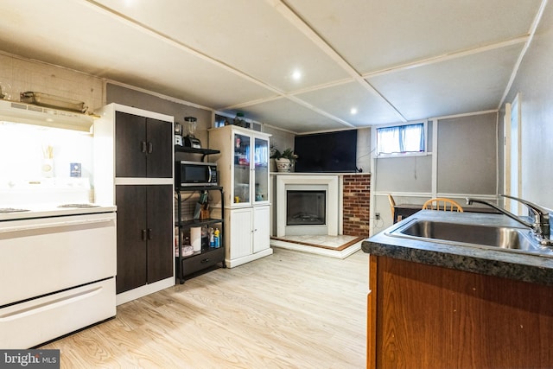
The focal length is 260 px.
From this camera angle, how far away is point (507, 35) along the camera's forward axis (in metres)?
1.85

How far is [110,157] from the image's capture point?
93.3 inches

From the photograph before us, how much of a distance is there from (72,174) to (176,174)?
956mm

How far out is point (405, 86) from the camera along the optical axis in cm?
285

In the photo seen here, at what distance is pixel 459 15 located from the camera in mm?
1621

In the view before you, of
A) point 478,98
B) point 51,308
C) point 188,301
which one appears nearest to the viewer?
point 51,308

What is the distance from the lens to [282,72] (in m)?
2.47

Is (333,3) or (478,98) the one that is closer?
(333,3)

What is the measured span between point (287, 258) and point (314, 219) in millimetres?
1570

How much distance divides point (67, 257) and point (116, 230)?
0.41 meters

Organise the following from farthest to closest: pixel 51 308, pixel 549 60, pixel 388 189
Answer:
pixel 388 189 → pixel 51 308 → pixel 549 60

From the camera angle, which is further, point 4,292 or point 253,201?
point 253,201

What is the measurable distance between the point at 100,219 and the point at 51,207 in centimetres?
35

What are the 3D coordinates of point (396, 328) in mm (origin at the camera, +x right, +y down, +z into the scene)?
(453, 546, 985)

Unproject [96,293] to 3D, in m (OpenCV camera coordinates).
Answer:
(-1.43, 0.86, 2.07)

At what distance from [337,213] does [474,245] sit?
13.6 feet

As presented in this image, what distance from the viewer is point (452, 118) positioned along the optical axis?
4.13 meters

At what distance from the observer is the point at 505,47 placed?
6.61 ft

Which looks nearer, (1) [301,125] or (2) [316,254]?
(2) [316,254]

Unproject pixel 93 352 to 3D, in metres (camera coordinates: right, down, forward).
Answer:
(-1.22, 1.12, 1.74)

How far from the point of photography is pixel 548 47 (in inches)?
58.1

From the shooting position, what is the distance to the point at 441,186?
4.23 meters

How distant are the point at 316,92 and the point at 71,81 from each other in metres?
2.45
